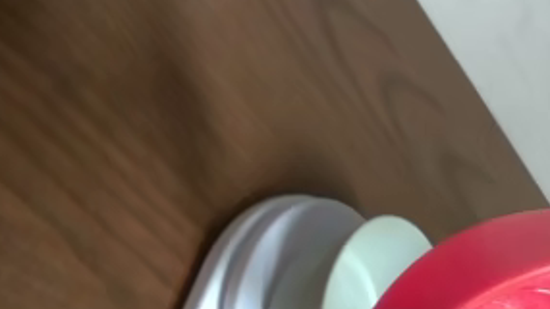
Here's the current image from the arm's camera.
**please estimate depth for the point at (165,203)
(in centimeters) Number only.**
33

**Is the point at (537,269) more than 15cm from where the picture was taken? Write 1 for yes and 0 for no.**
0

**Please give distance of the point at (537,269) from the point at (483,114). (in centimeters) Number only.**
58

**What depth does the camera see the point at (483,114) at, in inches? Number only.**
25

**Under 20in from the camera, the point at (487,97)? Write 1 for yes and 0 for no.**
0

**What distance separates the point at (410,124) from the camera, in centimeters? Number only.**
51

